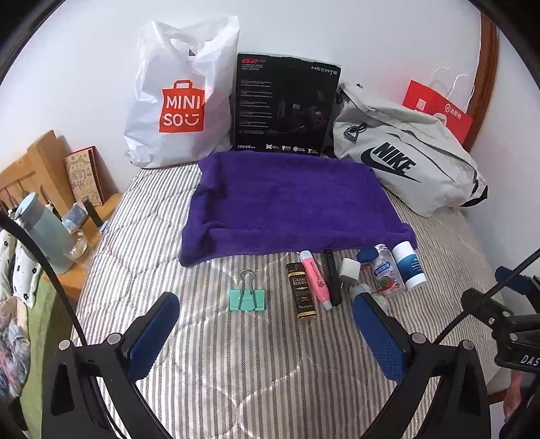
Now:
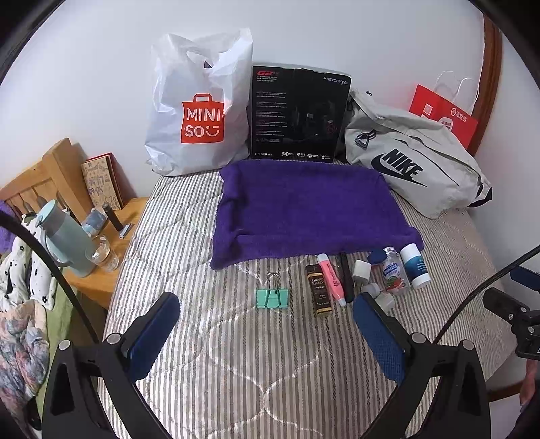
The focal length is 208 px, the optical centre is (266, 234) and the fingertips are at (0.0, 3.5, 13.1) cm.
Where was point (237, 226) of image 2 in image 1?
[211, 219]
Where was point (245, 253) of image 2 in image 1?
[219, 248]
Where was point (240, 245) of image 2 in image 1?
[214, 240]
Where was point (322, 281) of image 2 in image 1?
[305, 281]
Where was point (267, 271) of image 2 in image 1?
[242, 269]
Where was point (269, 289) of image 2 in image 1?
[243, 290]
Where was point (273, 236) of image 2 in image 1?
[252, 231]
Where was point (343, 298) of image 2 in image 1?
[329, 301]
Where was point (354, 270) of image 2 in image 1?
[341, 269]
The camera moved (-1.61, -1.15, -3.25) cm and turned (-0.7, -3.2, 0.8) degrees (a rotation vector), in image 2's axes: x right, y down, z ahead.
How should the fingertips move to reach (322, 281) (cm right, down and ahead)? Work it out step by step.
In image 1: (305, 281)
Lens distortion: small
Corrected for the turn = (305, 281) rotated by (0.7, 3.2, -0.8) degrees = (318, 278)
Shift in x = 318 - 322 = -4 px, too small to triangulate
Depth by eye ≈ 28.7 cm
Right of the camera ≈ 8.1 cm
Down from the camera ≈ 6.7 cm
Offset = (right, down, depth) - fingertips = (8.1, 6.7, 28.7) - (0.0, 3.5, 13.1) = (8.1, 3.2, 15.6) cm
Would the fingertips close on that exact spot? no
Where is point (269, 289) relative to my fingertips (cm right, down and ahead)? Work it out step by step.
In image 1: (243, 290)
Lens distortion: small
Corrected for the turn = (243, 290) rotated by (0.7, 3.2, -0.8) degrees = (256, 287)
Shift in x = 256 - 269 = -13 px
Pixels from centre = 256 - 266 = -10 px
Depth = (focal length * move right - pixels from centre * move ahead) / shift = (208 * (-1.61) - (-10) * (-3.25)) / (-13) = (-334.88 - 32.5) / (-13) = -367.38 / (-13) = 28.3 cm
Right of the camera ≈ 0.3 cm
Down from the camera ≈ 7.8 cm
Offset = (right, down, depth) - fingertips = (0.3, 7.8, 28.3) - (0.0, 3.5, 13.1) = (0.3, 4.3, 15.2) cm
Would the fingertips close on that exact spot? no
